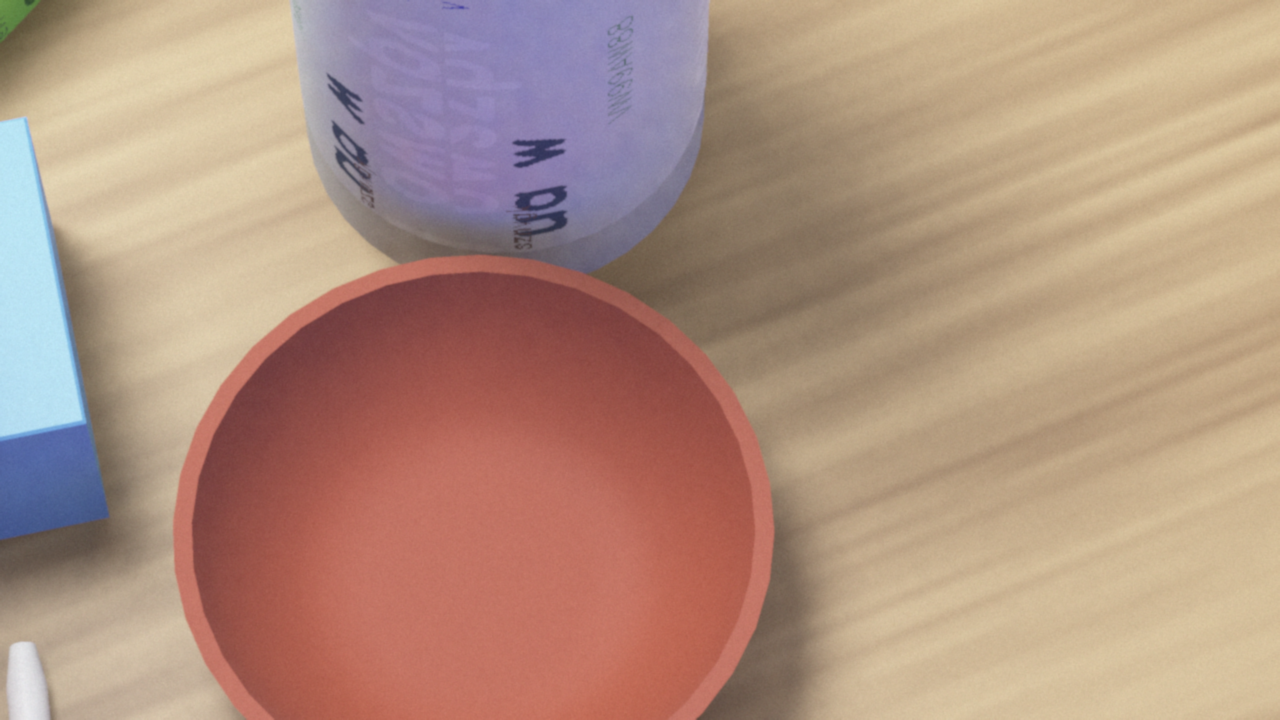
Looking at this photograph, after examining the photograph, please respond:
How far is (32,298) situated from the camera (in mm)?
776

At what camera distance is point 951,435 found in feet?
2.66

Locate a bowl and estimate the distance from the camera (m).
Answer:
(473, 506), 0.801 m

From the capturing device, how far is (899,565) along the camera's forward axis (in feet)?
2.63

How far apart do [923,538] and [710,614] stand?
4.4 cm

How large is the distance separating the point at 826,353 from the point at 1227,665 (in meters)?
0.09

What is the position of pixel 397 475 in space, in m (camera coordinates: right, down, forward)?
(-0.040, 0.019, 0.803)

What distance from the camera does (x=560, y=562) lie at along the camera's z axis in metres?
0.80

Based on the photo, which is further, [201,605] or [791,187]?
[791,187]

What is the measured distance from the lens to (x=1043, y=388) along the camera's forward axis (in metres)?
0.81

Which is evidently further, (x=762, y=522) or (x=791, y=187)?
(x=791, y=187)

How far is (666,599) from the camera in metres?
0.79

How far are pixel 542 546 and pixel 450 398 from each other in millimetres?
29

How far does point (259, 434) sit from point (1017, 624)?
0.13m

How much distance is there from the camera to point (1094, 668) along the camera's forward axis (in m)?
0.79

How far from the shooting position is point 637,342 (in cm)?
79.1

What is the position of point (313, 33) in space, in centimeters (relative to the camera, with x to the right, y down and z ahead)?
(-5.2, -5.2, 77.1)
